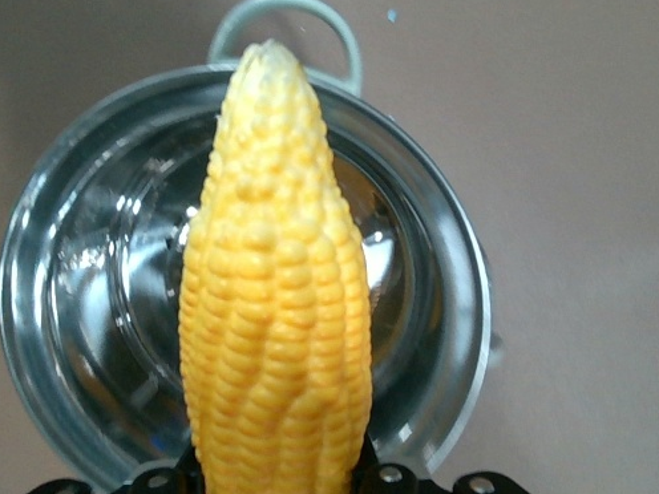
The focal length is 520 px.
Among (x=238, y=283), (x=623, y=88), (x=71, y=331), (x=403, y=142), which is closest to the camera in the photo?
(x=238, y=283)

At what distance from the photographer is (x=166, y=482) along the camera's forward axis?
11.4cm

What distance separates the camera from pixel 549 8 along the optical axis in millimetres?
344

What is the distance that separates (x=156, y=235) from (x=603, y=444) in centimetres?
35.9

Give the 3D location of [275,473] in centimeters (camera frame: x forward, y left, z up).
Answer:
(11.1, 1.2, -4.9)

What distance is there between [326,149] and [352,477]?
0.258ft

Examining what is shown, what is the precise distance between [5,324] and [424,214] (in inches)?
8.24

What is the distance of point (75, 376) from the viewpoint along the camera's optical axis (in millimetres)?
276

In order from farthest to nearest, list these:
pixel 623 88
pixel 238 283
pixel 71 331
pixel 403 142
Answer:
pixel 623 88
pixel 71 331
pixel 403 142
pixel 238 283

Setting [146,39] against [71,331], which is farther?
[146,39]

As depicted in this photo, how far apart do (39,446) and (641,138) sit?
0.507 m

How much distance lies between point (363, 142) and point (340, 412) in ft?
0.523

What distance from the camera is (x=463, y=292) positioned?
0.244m

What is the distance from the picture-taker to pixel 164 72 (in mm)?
359

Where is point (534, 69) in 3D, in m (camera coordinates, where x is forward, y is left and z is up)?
(0.350, -0.140, 0.121)

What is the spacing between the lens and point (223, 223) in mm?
100

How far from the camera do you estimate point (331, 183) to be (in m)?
0.109

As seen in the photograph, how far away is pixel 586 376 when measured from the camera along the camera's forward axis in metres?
0.382

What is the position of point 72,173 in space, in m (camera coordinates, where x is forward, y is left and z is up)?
(0.247, 0.125, 0.036)

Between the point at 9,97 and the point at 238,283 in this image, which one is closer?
the point at 238,283

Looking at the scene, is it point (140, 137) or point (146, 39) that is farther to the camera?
point (146, 39)

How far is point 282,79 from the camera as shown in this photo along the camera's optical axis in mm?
102

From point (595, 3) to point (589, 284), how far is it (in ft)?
0.631
